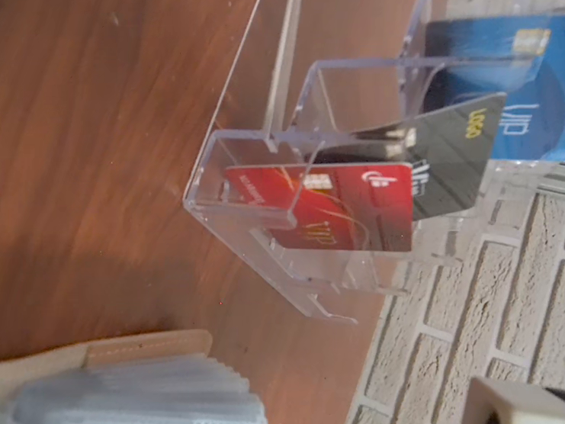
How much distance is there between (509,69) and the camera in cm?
15.5

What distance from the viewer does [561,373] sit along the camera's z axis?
0.73m

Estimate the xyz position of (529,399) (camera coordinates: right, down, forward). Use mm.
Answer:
(71, 53, 164)

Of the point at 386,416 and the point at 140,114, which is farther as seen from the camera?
the point at 386,416

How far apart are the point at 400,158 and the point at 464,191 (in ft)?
0.17

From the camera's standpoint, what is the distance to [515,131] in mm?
195

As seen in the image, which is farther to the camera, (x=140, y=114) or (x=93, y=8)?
(x=140, y=114)

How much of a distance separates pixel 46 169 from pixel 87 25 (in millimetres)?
27

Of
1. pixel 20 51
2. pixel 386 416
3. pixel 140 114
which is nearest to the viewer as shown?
pixel 20 51

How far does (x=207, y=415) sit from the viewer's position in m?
0.11

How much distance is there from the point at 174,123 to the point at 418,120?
0.210ft

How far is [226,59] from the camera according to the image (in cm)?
14.8

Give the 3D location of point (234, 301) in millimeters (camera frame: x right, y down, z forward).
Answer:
(-20, 34, 201)

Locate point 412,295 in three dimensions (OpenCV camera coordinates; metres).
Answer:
(0.182, 0.117, 0.788)

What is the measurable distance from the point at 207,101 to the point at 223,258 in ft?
0.19

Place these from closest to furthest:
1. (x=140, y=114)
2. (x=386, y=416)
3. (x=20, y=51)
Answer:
1. (x=20, y=51)
2. (x=140, y=114)
3. (x=386, y=416)

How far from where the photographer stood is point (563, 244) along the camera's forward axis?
30.72 inches

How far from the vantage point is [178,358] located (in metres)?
0.14

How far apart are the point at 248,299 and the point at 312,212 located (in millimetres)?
59

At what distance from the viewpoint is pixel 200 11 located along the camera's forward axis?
13.0 centimetres

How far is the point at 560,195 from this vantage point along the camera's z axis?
2.635 feet

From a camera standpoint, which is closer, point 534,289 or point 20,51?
point 20,51

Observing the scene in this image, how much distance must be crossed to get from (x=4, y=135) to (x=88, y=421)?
51 millimetres
